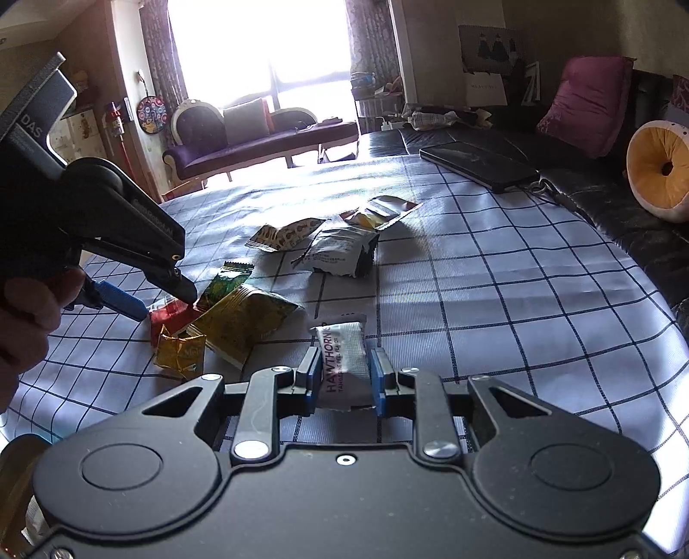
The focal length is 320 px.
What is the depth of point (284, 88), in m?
2.587
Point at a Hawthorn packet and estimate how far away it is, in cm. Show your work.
Location: (344, 366)
Opposite edges: (336, 323), (346, 411)
Apparent size = sqrt((346 - 336)^2 + (411 - 323)^2) = 89 px
Actual size: about 3.8 cm
Depth = focal length * actual size / apparent size = 320 * 3.8 / 89 = 13.7 cm
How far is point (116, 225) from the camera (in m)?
0.129
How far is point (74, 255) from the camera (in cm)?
12.4
